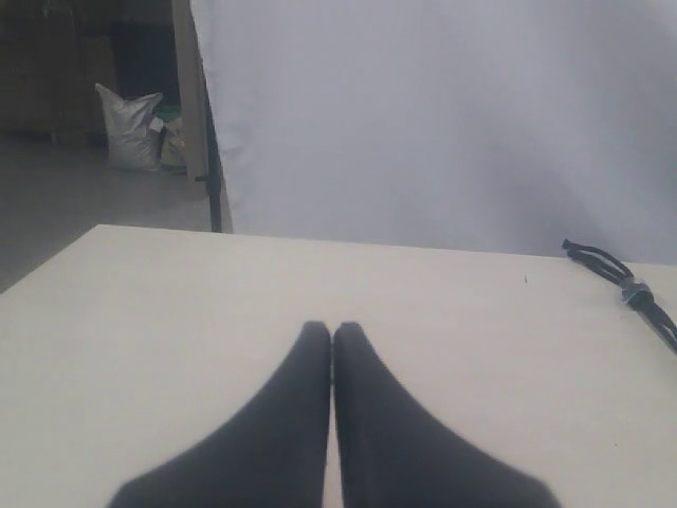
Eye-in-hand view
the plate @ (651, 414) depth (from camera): Not in the image.
